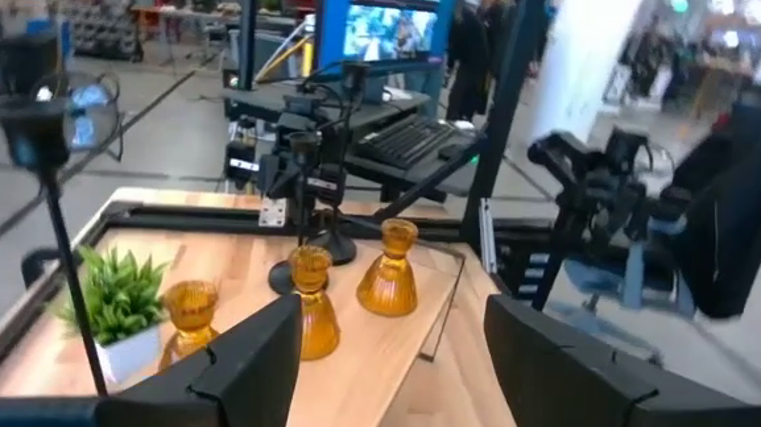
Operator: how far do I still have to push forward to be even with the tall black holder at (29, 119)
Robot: 10.0 centimetres from the fingertips.
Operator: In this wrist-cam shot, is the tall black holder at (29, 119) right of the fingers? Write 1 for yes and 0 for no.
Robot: 0
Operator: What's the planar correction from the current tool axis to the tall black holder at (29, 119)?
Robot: Move the gripper 15.8 centimetres left and 4.1 centimetres up.
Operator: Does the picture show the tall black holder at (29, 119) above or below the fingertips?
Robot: The tall black holder at (29, 119) appears above the fingertips in the picture.
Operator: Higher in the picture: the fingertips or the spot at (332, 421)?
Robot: The fingertips are higher in the picture.
